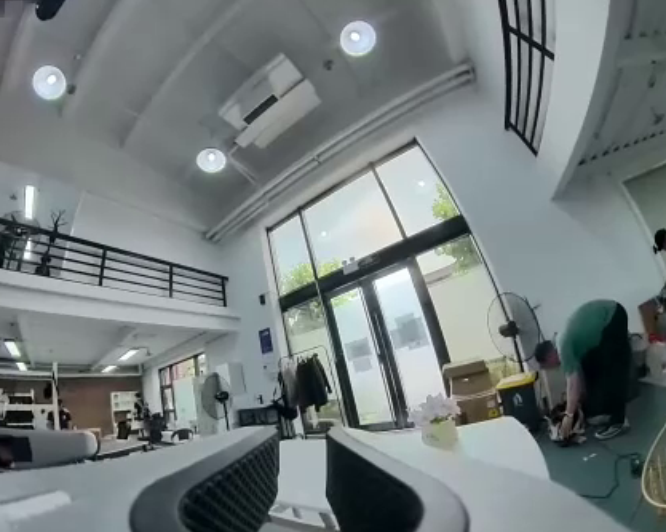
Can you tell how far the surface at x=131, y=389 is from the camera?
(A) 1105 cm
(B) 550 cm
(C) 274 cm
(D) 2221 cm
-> B
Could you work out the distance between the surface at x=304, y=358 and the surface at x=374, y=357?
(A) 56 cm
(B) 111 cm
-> B
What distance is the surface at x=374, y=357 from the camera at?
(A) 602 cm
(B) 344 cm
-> B
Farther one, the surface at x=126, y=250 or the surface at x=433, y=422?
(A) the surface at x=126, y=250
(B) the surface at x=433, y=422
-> A
